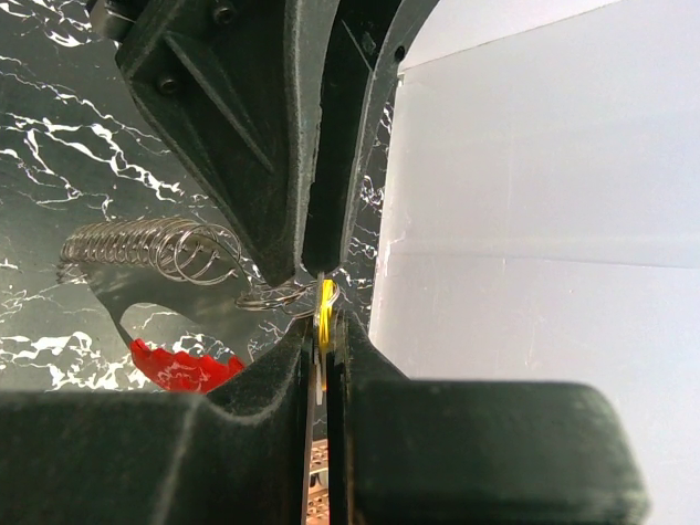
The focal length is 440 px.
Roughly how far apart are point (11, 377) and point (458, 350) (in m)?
0.61

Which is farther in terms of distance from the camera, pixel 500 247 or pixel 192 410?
pixel 500 247

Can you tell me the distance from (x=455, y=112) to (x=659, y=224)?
40.2 cm

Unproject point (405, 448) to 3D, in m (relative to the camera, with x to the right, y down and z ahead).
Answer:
(0.004, 0.014, 0.033)

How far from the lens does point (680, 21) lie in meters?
0.64

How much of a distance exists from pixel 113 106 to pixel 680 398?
774mm

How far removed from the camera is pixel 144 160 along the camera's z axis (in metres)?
0.48

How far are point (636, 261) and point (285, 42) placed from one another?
0.67m

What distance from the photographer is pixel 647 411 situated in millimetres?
581

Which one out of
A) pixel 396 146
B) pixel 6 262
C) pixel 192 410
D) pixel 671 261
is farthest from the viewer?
pixel 396 146

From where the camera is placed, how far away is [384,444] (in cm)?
3.3

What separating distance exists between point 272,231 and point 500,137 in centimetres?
73.3

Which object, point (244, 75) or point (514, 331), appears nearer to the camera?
point (244, 75)

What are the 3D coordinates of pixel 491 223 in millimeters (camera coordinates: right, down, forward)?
(246, -67, 756)

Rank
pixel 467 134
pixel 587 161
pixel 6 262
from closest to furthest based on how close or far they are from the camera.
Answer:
pixel 6 262, pixel 587 161, pixel 467 134

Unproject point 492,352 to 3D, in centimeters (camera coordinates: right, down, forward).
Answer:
(23.5, 14.8, 71.5)

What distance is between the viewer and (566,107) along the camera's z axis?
715 mm

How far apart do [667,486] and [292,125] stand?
0.69 meters

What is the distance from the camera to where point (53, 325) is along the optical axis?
0.41 m

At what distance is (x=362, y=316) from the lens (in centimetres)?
81.0

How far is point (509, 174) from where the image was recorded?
75.3 centimetres

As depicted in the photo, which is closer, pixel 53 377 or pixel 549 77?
pixel 53 377

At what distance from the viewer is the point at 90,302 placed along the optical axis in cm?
44.1
